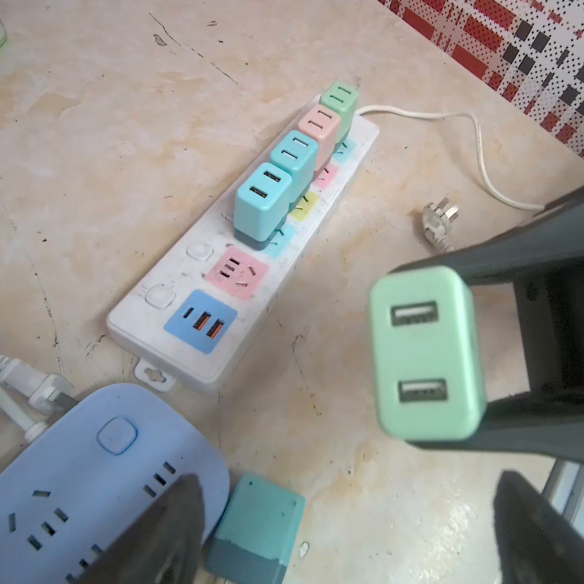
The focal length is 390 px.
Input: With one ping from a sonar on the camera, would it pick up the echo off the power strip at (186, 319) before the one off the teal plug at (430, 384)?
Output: no
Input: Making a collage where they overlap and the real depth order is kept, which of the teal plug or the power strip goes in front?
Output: the teal plug
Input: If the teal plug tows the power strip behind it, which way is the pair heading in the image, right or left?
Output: right
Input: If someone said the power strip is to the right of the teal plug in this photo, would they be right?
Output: no
